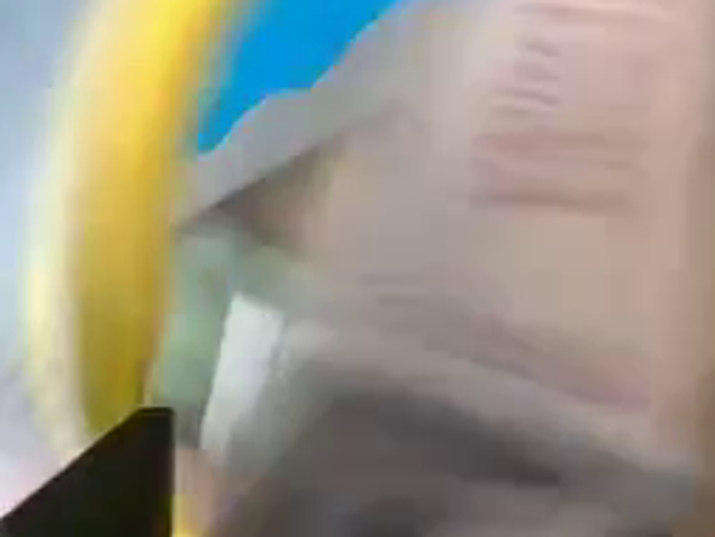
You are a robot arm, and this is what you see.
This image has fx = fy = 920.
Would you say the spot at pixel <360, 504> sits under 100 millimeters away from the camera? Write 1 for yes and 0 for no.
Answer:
1
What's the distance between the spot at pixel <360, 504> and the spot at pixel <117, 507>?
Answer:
21 millimeters
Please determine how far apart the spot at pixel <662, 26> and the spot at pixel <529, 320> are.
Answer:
26 millimeters
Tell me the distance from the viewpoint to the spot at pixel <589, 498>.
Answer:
71 millimeters
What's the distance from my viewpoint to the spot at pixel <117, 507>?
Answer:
74 millimeters
